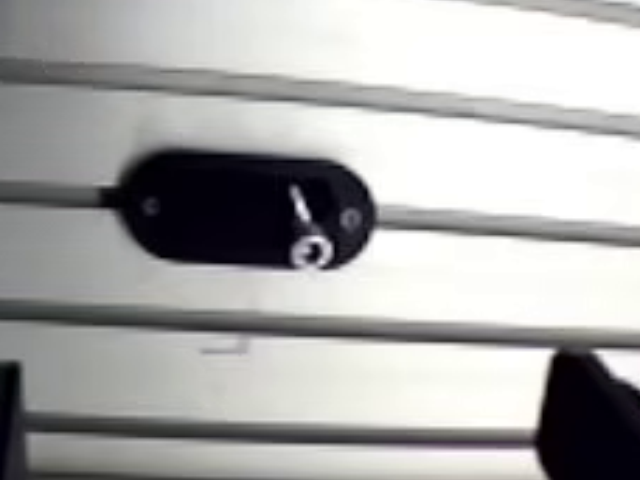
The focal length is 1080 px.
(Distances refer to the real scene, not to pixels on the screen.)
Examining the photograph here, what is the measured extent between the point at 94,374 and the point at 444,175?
0.173m

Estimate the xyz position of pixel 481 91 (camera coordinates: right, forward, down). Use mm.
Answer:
(71, 461, -64)

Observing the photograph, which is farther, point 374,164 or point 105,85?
point 374,164

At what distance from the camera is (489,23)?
45.5 cm

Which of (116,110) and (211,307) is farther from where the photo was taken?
(211,307)

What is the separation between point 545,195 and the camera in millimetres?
478

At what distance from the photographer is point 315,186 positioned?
440mm

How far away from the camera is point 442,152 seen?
463mm

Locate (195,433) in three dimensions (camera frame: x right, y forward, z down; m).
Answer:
(-0.054, 0.470, 0.085)

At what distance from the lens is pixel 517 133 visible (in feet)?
1.539

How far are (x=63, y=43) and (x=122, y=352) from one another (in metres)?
0.132

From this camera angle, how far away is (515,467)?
1.662 feet

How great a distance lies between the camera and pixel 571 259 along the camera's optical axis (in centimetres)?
48.8

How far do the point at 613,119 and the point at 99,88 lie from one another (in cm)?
23.2

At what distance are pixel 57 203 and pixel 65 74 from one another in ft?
0.176

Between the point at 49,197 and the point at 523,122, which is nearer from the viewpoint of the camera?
the point at 49,197

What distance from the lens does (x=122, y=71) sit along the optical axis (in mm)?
430

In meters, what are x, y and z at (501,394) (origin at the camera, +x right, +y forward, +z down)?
(0.085, 0.495, 0.071)

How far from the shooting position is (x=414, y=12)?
447mm

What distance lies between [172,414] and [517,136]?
0.636 feet

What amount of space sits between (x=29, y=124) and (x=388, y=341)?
0.182 m
